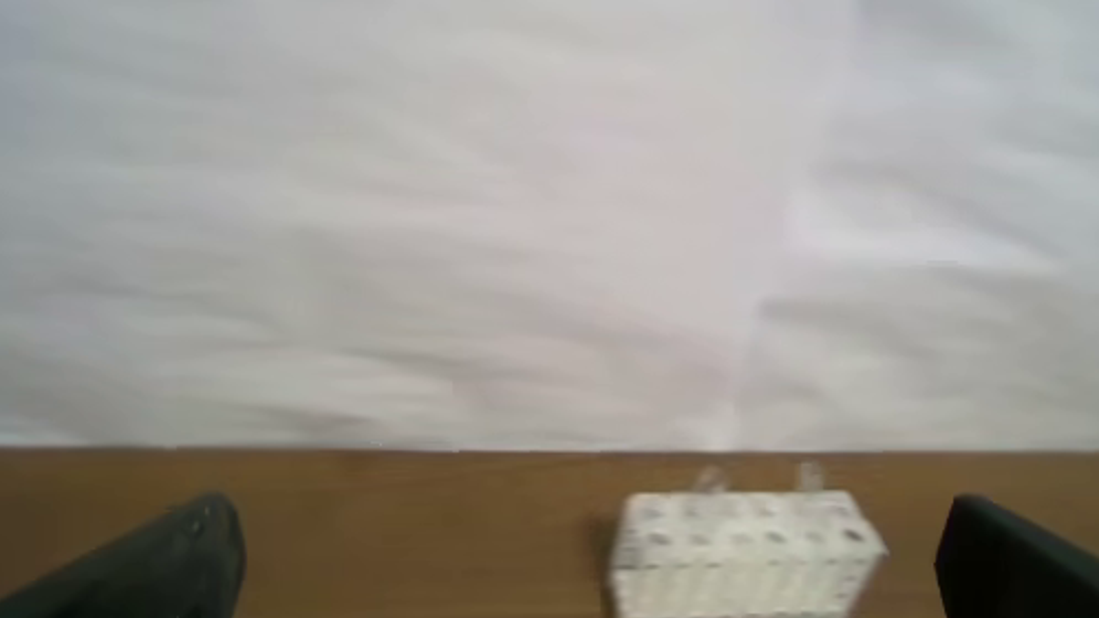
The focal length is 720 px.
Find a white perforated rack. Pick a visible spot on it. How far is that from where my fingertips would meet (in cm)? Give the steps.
Where the fingertips would meet: at (586, 538), depth ≈ 9.6 cm
White perforated rack: at (744, 563), depth ≈ 49.4 cm
Ahead = object depth - fingertip depth = 49.4 - 9.6 = 39.8 cm
Right of the fingertips ≈ 11.1 cm
Down from the fingertips ≈ 16.5 cm
Distance = sqrt(ahead^2 + right^2 + down^2) = sqrt(39.8^2 + 11.1^2 + 16.5^2) = 44.5 cm
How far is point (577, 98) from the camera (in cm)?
51.2
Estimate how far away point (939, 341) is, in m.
0.67
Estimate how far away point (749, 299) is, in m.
0.62
